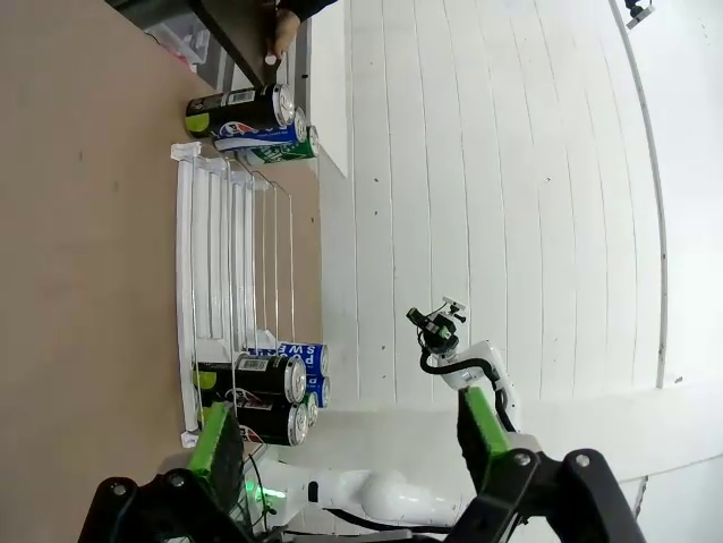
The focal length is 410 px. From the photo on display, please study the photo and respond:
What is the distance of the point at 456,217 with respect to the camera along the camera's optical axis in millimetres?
2122

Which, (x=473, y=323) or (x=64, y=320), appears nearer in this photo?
(x=64, y=320)

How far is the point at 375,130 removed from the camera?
2.178 m

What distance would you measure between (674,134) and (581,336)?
1.417 meters

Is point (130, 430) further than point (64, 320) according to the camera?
Yes

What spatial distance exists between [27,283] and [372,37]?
7.811 feet

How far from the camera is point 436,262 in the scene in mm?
2133

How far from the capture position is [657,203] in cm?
194.2

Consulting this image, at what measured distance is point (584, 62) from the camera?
1.989 meters

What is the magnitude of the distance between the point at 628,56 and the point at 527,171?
3.748 ft

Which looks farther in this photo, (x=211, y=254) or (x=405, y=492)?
(x=405, y=492)

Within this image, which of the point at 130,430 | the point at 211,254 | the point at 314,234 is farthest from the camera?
the point at 314,234

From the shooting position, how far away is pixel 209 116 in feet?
1.525

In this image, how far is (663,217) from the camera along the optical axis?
192.4cm

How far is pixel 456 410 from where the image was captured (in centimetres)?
205.9

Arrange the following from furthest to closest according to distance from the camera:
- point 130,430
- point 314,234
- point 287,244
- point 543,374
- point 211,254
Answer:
point 543,374
point 314,234
point 287,244
point 211,254
point 130,430

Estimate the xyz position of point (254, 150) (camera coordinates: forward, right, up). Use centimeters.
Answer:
(61.0, -16.7, 19.0)

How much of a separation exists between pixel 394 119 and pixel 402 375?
54.69 inches

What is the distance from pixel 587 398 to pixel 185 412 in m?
2.148

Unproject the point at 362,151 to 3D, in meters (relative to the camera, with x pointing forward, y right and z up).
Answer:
(2.187, 0.003, 0.657)

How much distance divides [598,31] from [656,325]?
1.831m

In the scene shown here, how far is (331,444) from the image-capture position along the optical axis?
212.8 centimetres

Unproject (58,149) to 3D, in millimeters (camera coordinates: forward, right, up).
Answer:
(274, -260, 106)
